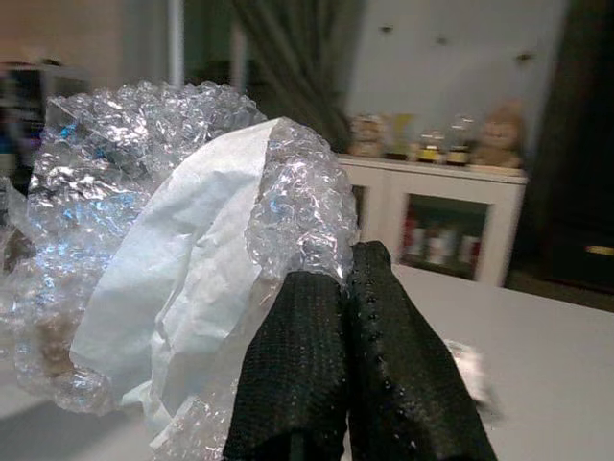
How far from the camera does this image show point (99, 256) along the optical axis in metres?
0.116

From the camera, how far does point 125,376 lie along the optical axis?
11.2 centimetres

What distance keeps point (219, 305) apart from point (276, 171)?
1.55 inches

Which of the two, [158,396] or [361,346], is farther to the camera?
[158,396]

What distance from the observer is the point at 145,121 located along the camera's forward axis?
12.7 centimetres

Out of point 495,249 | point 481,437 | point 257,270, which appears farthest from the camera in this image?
point 495,249

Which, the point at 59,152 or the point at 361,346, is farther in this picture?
the point at 59,152

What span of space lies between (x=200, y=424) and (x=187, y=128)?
0.091 metres

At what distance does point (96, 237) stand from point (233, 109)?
63 mm

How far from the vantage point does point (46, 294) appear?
0.378ft

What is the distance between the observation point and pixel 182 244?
110mm

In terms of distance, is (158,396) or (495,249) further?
(495,249)

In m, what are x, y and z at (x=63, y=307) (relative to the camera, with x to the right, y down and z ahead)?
(-0.072, 0.024, 0.113)

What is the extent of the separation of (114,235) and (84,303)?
0.021 meters

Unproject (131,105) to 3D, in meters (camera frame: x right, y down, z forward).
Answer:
(-0.058, -0.039, 0.127)

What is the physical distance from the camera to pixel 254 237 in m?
0.101

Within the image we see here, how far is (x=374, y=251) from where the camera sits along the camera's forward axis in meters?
0.096

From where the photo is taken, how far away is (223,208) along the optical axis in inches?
4.26

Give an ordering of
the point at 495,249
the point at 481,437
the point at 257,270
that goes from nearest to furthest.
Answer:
the point at 481,437 → the point at 257,270 → the point at 495,249

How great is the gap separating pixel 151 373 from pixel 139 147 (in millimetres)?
70

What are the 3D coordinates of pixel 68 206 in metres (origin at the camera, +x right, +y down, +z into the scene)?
(-0.077, -0.006, 0.124)

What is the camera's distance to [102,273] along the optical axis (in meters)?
0.114

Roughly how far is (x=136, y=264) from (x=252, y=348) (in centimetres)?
6.1
